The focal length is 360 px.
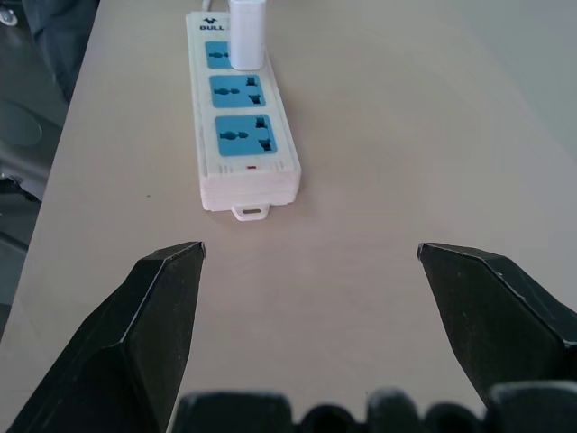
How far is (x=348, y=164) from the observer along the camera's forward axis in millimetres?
258

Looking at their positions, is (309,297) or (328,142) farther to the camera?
(328,142)

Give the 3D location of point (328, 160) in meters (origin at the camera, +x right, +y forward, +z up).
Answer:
(0.032, 0.258, 0.041)

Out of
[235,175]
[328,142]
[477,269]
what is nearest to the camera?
[477,269]

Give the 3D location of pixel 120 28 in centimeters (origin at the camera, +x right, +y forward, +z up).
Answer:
(-14.7, 31.7, 16.9)

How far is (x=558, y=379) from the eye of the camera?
0.06 metres

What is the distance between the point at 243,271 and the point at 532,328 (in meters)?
0.15

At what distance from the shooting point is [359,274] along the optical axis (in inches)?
8.20

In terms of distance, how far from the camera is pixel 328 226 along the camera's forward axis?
225mm

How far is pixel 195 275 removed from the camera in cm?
9.8

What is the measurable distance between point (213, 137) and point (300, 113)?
9.8 centimetres

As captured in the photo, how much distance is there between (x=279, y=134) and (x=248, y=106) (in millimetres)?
30

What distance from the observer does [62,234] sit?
203 mm

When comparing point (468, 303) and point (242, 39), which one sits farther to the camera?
point (242, 39)

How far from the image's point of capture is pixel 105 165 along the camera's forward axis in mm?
232

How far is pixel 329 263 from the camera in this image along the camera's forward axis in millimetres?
211

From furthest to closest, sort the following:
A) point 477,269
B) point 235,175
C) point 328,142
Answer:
point 328,142, point 235,175, point 477,269

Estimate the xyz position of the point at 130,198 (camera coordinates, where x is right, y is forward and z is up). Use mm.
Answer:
(-95, 220, 11)

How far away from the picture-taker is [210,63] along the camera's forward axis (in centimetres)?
24.4

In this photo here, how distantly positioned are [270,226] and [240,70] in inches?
4.36

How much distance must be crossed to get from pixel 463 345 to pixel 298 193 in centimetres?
16.4

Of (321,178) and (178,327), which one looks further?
(321,178)

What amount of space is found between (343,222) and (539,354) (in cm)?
16.9
